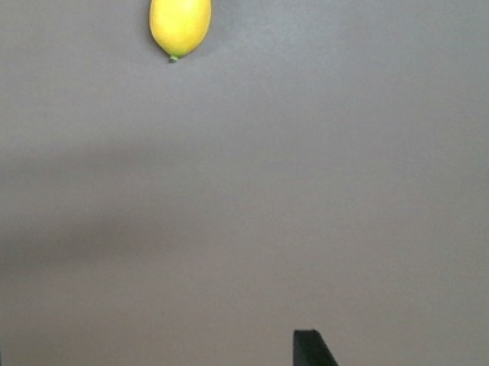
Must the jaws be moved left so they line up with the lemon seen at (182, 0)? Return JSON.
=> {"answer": false}
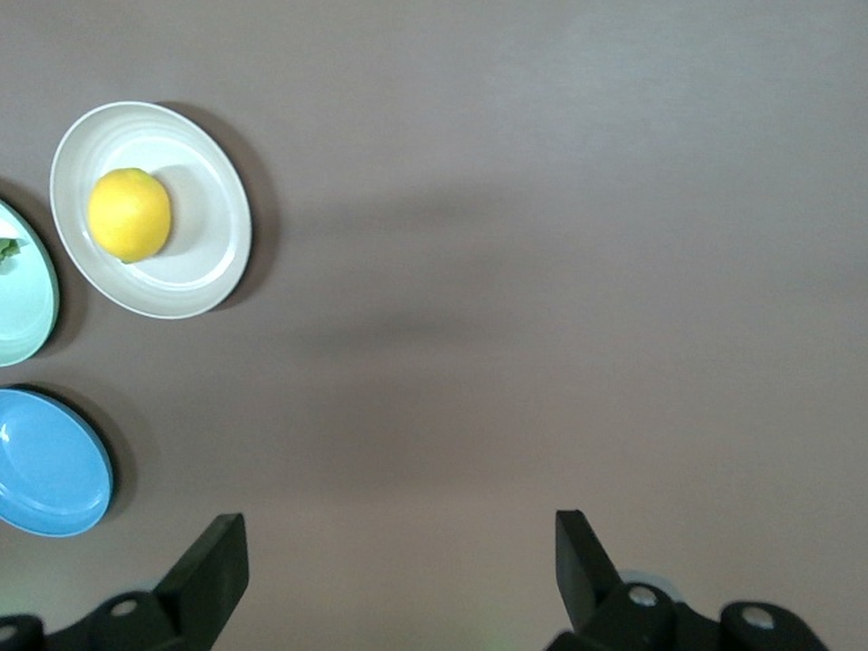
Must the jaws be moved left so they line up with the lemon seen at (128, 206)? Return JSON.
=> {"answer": true}
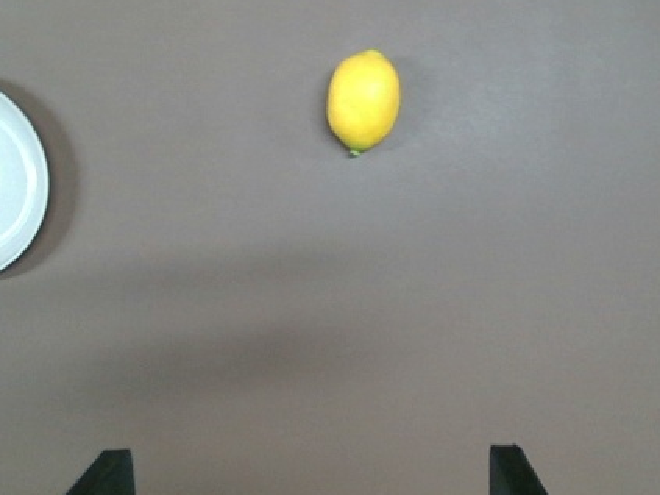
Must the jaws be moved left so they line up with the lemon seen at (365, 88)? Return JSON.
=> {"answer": false}
